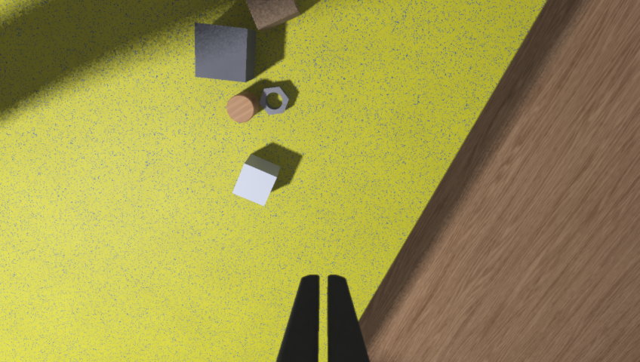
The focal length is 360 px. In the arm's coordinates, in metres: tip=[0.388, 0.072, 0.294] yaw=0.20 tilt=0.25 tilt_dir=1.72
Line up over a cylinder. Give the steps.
Cylinder: at (242, 106)
Where the gripper would land: (321, 119)
Error right in the picture: about -0.074 m
Error up in the picture: about 0.018 m
Picture right, in the arm's axes = (cos(yaw), sin(yaw)) = (cos(0.20), sin(0.20)) = (0.980, 0.199)
Picture up, in the arm's axes = (-sin(yaw), cos(yaw)) = (-0.199, 0.980)
Move = error right * picture right + error up * picture up = -0.074 * (0.980, 0.199) + 0.018 * (-0.199, 0.980) = (-0.076, 0.003) m
Goal = tip + move = (0.388, 0.072) + (-0.076, 0.003) = (0.312, 0.075) m
Distance to move = sqrt((-0.076)^2 + 0.003^2) = 0.076 m
Lined up before the move (within 0.02 m)? 0.076 >= 0.02, so no
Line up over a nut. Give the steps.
Nut: at (268, 106)
Where the gripper would land: (321, 119)
Error right in the picture: about -0.053 m
Error up in the picture: about 0.016 m
Picture right, in the arm's axes = (cos(yaw), sin(yaw)) = (cos(0.20), sin(0.20)) = (0.980, 0.199)
Picture up, in the arm's axes = (-sin(yaw), cos(yaw)) = (-0.199, 0.980)
Move = error right * picture right + error up * picture up = -0.053 * (0.980, 0.199) + 0.016 * (-0.199, 0.980) = (-0.055, 0.005) m
Goal = tip + move = (0.388, 0.072) + (-0.055, 0.005) = (0.333, 0.077) m
Distance to move = sqrt((-0.055)^2 + 0.005^2) = 0.055 m
Lined up before the move (within 0.02 m)? 0.055 >= 0.02, so no
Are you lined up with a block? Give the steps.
Block: at (256, 179)
Where the gripper would land: (321, 119)
Error right in the picture: about -0.065 m
Error up in the picture: about -0.053 m
Picture right, in the arm's axes = (cos(yaw), sin(yaw)) = (cos(0.20), sin(0.20)) = (0.980, 0.199)
Picture up, in the arm's axes = (-sin(yaw), cos(yaw)) = (-0.199, 0.980)
Move = error right * picture right + error up * picture up = -0.065 * (0.980, 0.199) + (-0.053) * (-0.199, 0.980) = (-0.053, -0.065) m
Goal = tip + move = (0.388, 0.072) + (-0.053, -0.065) = (0.335, 0.007) m
Distance to move = sqrt((-0.053)^2 + (-0.065)^2) = 0.084 m
Lined up (within 0.02 m)? 0.084 >= 0.02, so no
